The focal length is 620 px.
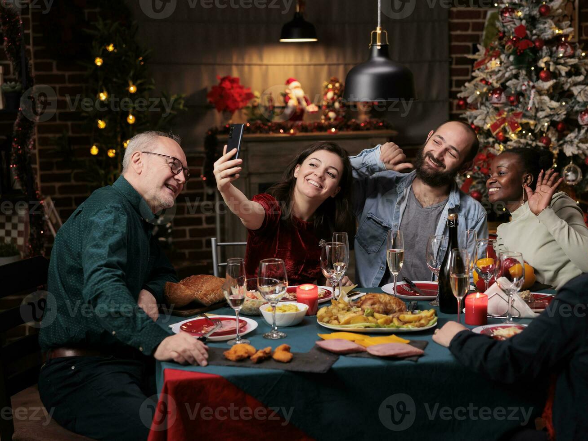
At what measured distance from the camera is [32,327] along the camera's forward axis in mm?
4203

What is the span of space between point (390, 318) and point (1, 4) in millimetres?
3157

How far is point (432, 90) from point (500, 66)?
91 cm

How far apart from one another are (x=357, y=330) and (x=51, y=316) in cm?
98

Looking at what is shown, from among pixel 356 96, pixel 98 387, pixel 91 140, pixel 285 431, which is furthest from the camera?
pixel 91 140

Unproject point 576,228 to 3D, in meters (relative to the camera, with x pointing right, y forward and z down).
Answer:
(1.16, 2.51, 0.03)

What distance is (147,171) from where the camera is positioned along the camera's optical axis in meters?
2.15

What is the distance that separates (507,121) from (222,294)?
10.9 ft

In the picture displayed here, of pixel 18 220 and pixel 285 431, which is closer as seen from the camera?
pixel 285 431

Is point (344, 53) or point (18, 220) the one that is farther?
point (344, 53)

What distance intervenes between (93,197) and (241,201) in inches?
21.6

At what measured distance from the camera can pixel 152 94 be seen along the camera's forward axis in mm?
5190

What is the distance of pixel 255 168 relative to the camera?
5.20m

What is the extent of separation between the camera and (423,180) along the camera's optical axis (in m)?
2.72

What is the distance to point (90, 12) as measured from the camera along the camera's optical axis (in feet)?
16.6

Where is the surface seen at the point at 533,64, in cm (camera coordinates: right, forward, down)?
(182, 465, -119)

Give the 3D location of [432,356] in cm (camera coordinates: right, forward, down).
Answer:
(36, 159, 35)

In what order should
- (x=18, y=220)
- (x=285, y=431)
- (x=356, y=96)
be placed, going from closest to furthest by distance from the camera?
(x=285, y=431) < (x=356, y=96) < (x=18, y=220)

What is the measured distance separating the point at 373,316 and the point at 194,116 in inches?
151

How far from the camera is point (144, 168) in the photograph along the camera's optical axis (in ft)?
7.07

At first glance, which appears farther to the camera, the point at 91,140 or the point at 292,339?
the point at 91,140

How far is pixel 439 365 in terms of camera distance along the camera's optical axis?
1.56 metres

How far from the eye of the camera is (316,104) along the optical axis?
5.47 meters
